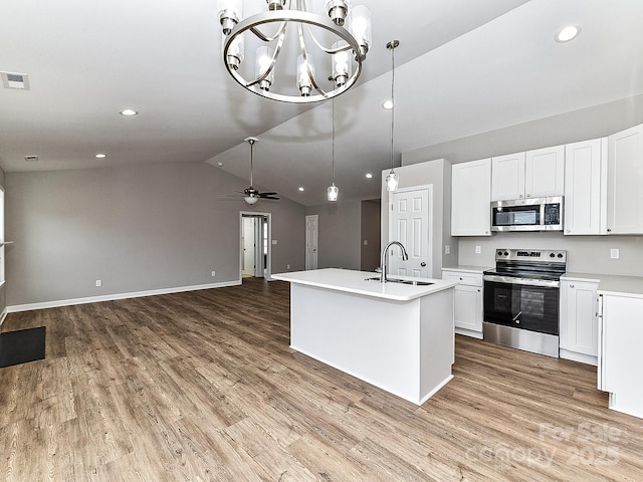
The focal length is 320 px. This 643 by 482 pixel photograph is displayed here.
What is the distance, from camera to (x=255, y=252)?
9984 millimetres

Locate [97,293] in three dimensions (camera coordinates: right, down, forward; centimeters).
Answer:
(-454, 107, 642)

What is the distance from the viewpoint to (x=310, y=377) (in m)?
3.00

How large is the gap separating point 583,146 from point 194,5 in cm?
387

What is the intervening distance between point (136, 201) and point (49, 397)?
5002 millimetres

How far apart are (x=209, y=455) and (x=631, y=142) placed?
4.27m

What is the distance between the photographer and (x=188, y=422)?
229 cm

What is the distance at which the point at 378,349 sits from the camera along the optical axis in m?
2.84

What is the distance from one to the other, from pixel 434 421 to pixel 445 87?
11.0ft

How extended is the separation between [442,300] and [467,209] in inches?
78.3

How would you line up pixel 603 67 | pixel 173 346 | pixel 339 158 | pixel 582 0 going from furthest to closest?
pixel 339 158 → pixel 173 346 → pixel 603 67 → pixel 582 0

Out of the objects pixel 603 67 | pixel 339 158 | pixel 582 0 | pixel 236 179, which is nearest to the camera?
pixel 582 0

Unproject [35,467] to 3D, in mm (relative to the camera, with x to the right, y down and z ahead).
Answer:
(-1666, 1321, 1844)

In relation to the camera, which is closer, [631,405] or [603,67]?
[631,405]

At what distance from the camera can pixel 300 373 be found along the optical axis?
10.1ft

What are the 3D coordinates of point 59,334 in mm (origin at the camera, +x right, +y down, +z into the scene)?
(-3572, 1282, 4316)

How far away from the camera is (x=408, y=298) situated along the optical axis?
2.30m

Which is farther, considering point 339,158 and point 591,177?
point 339,158

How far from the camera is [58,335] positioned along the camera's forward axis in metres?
4.27

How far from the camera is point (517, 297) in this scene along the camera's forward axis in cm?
364

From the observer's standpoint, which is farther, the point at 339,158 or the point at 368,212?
the point at 368,212

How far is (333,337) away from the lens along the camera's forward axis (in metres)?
3.26

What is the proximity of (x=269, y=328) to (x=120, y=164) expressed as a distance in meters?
4.59
